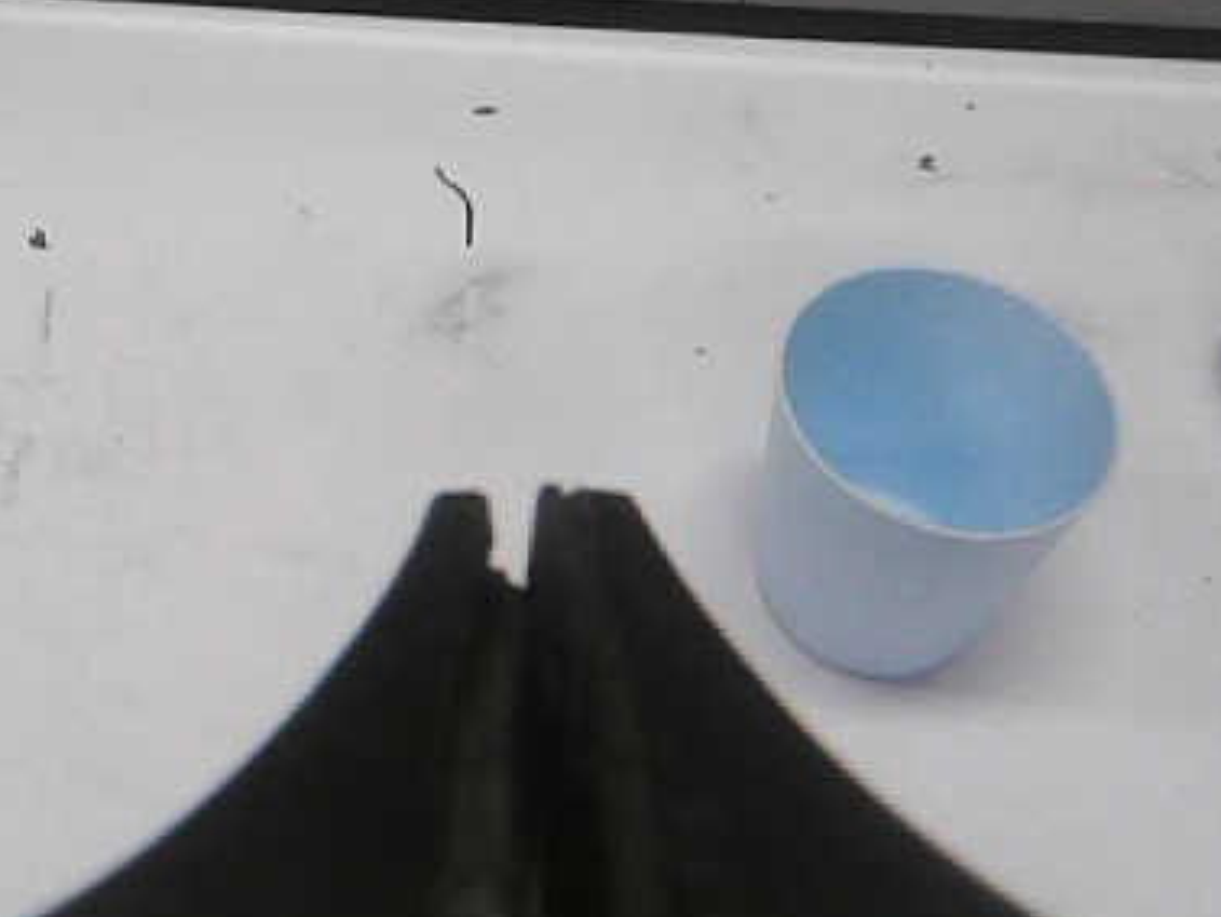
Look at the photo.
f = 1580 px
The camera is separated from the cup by 16.0 in.
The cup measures 2.8 in across.
